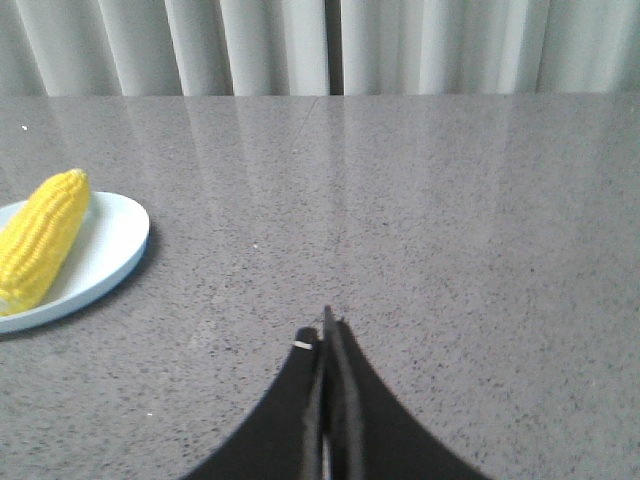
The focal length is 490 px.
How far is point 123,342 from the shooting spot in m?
0.335

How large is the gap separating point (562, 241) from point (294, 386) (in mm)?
378

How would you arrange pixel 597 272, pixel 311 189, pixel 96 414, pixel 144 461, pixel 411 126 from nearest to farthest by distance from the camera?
1. pixel 144 461
2. pixel 96 414
3. pixel 597 272
4. pixel 311 189
5. pixel 411 126

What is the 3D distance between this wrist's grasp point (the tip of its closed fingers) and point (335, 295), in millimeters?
248

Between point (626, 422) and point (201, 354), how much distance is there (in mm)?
248

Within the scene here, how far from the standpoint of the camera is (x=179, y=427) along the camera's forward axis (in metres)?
0.278

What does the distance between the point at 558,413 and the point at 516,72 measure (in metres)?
0.548

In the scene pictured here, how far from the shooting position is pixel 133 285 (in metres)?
0.389

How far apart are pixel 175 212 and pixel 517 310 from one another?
12.54 inches

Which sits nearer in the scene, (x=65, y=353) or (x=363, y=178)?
(x=65, y=353)

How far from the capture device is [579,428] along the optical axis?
0.863ft

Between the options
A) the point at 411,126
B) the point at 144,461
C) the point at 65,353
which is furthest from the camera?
the point at 411,126

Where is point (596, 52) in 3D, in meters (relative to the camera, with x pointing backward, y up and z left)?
(-0.673, 0.238, -0.379)

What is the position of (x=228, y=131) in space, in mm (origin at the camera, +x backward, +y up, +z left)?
(-657, 129, 118)

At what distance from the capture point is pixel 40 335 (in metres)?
0.346

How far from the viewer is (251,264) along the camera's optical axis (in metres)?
0.402

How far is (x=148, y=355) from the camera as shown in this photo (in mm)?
324

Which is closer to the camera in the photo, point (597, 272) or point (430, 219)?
point (597, 272)

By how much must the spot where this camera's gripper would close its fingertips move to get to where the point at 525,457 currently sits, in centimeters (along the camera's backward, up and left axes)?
(-13.5, -8.4, -10.2)

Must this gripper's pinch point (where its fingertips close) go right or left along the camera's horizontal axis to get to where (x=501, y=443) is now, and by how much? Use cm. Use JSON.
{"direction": "right", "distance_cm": 9.3}

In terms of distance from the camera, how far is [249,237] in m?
0.437

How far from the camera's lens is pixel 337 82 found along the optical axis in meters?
0.771

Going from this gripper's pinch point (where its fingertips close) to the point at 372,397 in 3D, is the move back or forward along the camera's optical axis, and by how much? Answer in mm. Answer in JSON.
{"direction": "back", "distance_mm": 35}

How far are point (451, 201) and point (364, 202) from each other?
8.2 cm

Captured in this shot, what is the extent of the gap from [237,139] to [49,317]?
34.5 centimetres

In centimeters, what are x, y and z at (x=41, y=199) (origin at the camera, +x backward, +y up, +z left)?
(-41.8, 2.4, 23.2)

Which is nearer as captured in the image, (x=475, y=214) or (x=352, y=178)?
(x=475, y=214)
